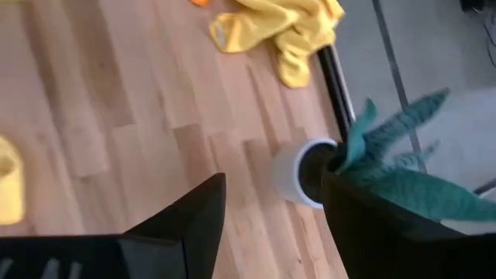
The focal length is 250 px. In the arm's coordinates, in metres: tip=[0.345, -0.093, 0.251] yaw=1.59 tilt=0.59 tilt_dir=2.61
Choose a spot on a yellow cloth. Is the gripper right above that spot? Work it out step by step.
Yellow cloth: pixel (11, 162)
Spot straight below the gripper: (198, 176)
Error right in the image ≈ -0.201 m
Error up in the image ≈ 0.015 m
Image right, in the arm's axes = (cos(yaw), sin(yaw)) = (cos(1.59), sin(1.59)) = (-0.019, 1.000)
Image up, in the arm's axes = (-sin(yaw), cos(yaw)) = (-1.000, -0.019)
Move = error right × image right + error up × image up = -0.201 × (-0.019, 1.000) + 0.015 × (-1.000, -0.019) = (-0.011, -0.201) m
New position = tip + move = (0.345, -0.093) + (-0.011, -0.201) = (0.334, -0.294) m
Length of the move = √((-0.011)² + (-0.201)²) = 0.201 m
Lined up (within 0.02 m)? 0.201 ≥ 0.02, so no
